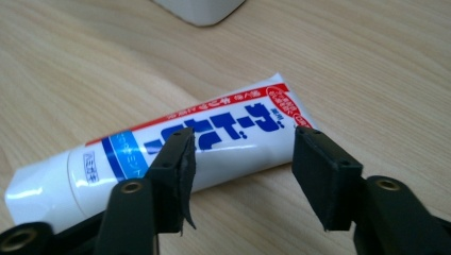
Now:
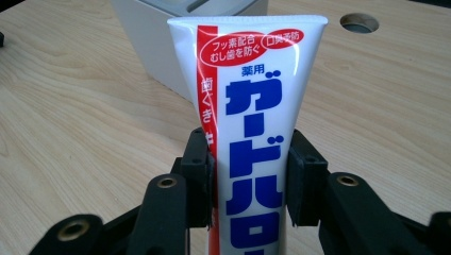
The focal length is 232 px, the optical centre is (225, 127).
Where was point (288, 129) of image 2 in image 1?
moved
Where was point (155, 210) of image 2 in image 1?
on the gripper
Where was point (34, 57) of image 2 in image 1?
out of view
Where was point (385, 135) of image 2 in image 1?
[405, 55]
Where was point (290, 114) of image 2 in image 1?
moved
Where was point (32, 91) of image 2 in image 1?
out of view
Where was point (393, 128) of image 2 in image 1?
[415, 46]
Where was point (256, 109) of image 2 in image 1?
moved
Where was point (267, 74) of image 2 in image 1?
moved
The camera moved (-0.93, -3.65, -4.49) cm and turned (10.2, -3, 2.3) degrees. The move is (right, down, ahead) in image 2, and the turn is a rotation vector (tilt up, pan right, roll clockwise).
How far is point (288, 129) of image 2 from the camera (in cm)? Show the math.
In image 1: it moved, so can't triangulate
Estimated depth ~ 7.9 cm
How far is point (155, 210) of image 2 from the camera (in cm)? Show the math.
In image 1: it moves with the camera, so can't triangulate
Estimated depth ~ 5.6 cm
